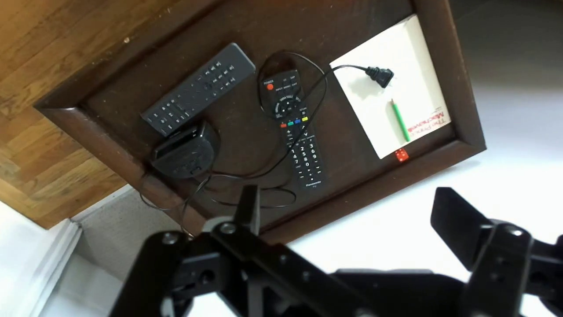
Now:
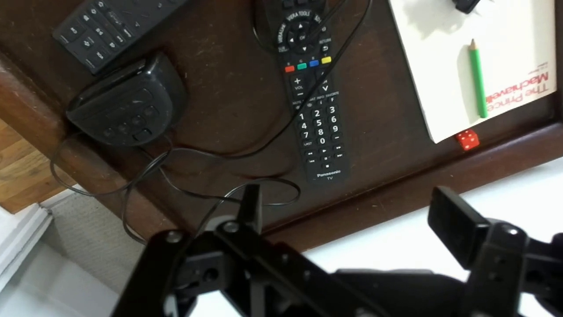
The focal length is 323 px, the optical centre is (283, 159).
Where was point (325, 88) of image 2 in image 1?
[306, 134]
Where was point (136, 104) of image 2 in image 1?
[194, 154]
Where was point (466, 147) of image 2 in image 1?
[400, 159]
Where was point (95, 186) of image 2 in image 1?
[163, 203]
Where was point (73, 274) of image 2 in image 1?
[102, 279]
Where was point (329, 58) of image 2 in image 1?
[306, 117]
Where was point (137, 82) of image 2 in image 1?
[195, 142]
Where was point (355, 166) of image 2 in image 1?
[330, 177]
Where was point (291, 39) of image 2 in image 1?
[283, 110]
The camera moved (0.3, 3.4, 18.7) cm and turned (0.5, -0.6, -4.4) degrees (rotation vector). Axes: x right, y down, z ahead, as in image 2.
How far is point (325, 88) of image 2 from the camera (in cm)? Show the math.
Same point in image 1: (306, 134)
Lens distortion: small
Without the rotation = (306, 134) rotated by (-0.5, 0.6, 4.4) degrees = (311, 139)
Shift in y = 139 - 88 = 51 px
Pixels from centre = 139 - 159 = -20 px
Depth = (focal length * move down - pixels from centre * move ahead) / shift = (323 * 3.4 - (-20) * 18.7) / 51 = (1098.2 - (-374)) / 51 = 1472.2 / 51 = 28.9 cm
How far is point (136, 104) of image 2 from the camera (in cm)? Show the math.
Same point in image 1: (194, 154)
Lens distortion: small
Without the rotation = (194, 154) rotated by (-0.5, 0.6, 4.4) degrees = (198, 150)
Shift in x = 198 - 136 = 62 px
Pixels from centre = 198 - 283 = -85 px
Depth = (focal length * move right - pixels from centre * move ahead) / shift = (323 * 0.3 - (-85) * 18.7) / 62 = (96.9 - (-1589.5)) / 62 = 1686.4 / 62 = 27.2 cm
